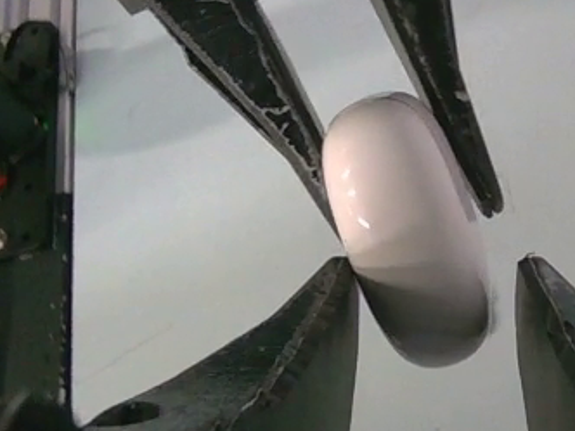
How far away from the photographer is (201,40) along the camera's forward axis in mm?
144

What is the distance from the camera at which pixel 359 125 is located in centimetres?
13.2

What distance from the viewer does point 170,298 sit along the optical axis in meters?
0.529

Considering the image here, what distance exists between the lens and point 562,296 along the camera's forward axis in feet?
0.368

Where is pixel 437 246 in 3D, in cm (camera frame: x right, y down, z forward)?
(2.6, 0.5, 12.5)

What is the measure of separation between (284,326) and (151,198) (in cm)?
46.7

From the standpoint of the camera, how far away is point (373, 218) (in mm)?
128

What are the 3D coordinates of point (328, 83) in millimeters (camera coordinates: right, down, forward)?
(31, -95, 541)

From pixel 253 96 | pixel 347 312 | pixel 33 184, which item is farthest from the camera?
pixel 33 184

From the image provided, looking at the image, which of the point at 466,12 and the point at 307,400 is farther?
the point at 466,12

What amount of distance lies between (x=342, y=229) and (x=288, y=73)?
0.036 meters

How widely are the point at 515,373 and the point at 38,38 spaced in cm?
45.4

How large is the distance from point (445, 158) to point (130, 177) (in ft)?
1.533

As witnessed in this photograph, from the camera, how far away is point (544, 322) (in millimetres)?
103

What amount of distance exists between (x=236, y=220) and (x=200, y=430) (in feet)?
1.516

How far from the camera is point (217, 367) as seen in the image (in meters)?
0.094

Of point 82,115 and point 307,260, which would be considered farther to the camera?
point 82,115

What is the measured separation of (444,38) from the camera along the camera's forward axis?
145mm

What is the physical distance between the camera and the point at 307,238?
50.6cm

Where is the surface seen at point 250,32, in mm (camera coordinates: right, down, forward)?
(-6, -35, 144)

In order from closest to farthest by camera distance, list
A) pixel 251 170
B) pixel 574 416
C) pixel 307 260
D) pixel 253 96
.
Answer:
1. pixel 574 416
2. pixel 253 96
3. pixel 307 260
4. pixel 251 170

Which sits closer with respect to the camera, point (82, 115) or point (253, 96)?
point (253, 96)
